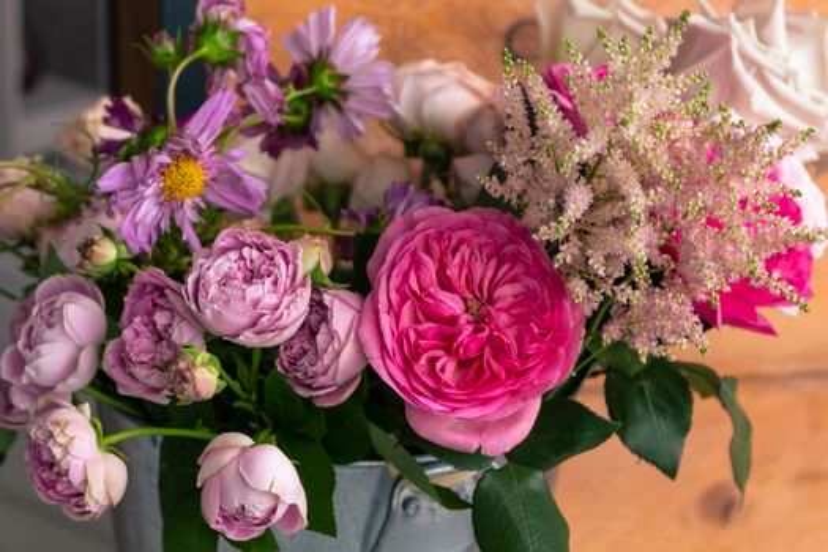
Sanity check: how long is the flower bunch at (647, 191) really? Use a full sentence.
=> Based on the photo, the length of the flower bunch at (647, 191) is estimated at 14.3 cm.
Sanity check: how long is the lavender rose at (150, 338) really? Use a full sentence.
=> Based on the photo, the length of the lavender rose at (150, 338) is estimated at 4.8 cm.
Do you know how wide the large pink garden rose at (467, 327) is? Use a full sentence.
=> The physical width of the large pink garden rose at (467, 327) comes out to 9.8 cm.
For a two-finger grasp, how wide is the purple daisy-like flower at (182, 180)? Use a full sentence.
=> The estimated width of the purple daisy-like flower at (182, 180) is 5.6 cm.
